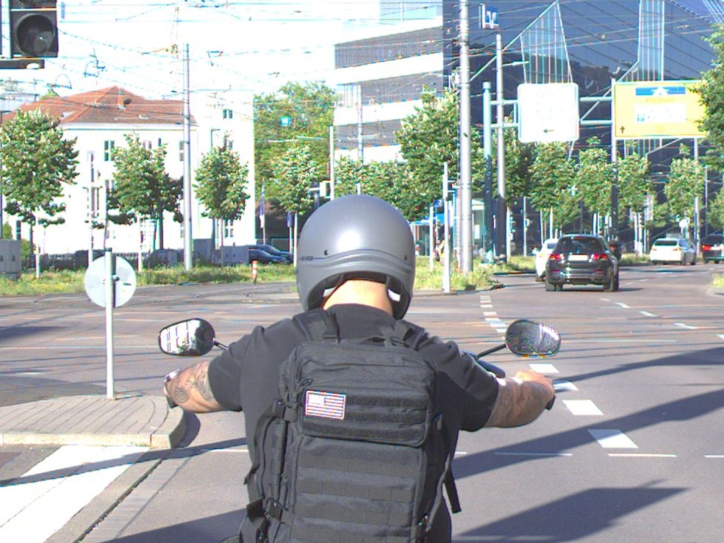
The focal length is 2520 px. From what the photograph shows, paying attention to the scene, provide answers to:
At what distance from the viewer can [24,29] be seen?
45.3 feet

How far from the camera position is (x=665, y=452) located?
57.4 ft

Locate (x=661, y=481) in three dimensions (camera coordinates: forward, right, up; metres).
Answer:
(15.46, 1.84, -1.29)

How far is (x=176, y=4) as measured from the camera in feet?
145

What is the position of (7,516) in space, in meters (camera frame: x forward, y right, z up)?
(13.22, -1.85, -1.27)

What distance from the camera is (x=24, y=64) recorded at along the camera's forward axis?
558 inches

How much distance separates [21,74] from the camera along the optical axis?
553 inches

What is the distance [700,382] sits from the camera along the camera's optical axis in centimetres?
2465

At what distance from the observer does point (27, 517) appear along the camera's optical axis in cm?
1311

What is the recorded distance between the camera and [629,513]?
13.6 m

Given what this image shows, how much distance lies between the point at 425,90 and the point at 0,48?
60591 mm

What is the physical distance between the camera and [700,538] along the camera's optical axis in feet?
41.2

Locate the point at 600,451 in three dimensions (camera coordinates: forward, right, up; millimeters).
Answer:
(17439, 1653, -1241)
